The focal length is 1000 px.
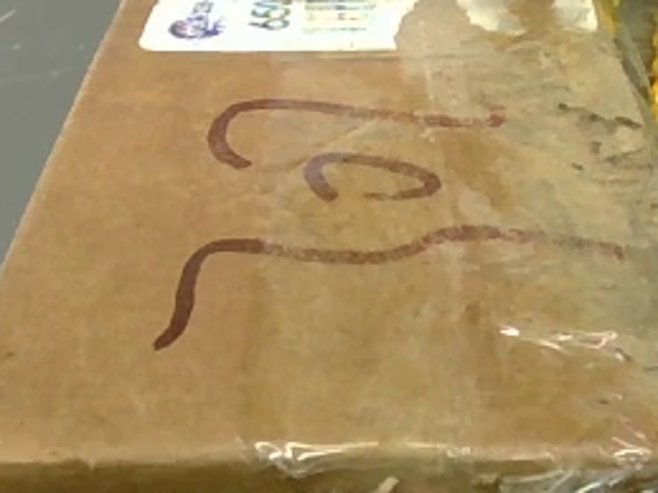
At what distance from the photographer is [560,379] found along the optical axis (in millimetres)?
82

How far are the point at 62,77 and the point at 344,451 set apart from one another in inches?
19.46

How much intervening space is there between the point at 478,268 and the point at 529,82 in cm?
3.8

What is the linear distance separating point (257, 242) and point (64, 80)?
46.5 cm

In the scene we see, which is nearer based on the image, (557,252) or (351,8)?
(557,252)

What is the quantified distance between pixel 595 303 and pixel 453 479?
0.078ft

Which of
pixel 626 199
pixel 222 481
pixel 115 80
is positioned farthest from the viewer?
pixel 115 80

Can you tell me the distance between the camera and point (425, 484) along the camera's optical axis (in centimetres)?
7.6

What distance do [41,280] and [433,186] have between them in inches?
1.62

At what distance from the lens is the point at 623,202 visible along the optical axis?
0.334 feet

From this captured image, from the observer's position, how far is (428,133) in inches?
4.52

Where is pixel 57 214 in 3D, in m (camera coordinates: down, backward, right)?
(-0.003, -0.104, -0.028)

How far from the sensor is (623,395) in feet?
0.267

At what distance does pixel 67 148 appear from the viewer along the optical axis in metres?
0.116

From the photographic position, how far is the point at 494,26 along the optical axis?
0.446 feet

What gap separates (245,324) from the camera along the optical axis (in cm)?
8.9

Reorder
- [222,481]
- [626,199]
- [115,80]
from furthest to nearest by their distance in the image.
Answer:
[115,80] → [626,199] → [222,481]

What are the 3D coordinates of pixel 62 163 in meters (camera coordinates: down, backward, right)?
(-0.009, -0.112, -0.030)

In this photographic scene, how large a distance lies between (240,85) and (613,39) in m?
0.050

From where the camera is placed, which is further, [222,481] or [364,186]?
[364,186]

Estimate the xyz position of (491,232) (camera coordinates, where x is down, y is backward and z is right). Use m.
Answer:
(-0.001, -0.099, 0.016)

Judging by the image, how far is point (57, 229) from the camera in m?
0.102

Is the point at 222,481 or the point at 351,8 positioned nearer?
the point at 222,481
